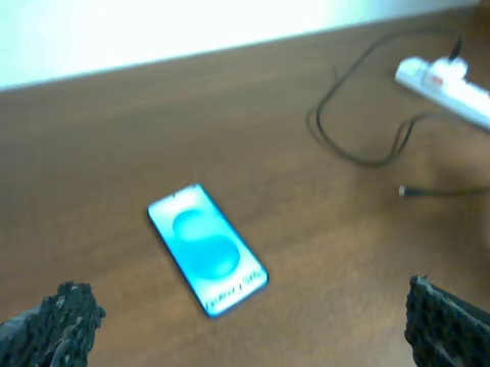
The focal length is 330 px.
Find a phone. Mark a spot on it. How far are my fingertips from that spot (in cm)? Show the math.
Where the fingertips would meet: pixel (250, 301), depth ≈ 9.5 cm
Phone: pixel (225, 273), depth ≈ 34.4 cm
Ahead = object depth - fingertip depth = 34.4 - 9.5 = 24.9 cm
Right of the fingertips ≈ -2.9 cm
Down from the fingertips ≈ 5.9 cm
Total distance = sqrt(ahead^2 + right^2 + down^2) = sqrt(24.9^2 + (-2.9)^2 + 5.9^2) = 25.8 cm
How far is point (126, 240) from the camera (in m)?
0.38
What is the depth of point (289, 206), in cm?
41.7
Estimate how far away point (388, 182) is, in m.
0.45
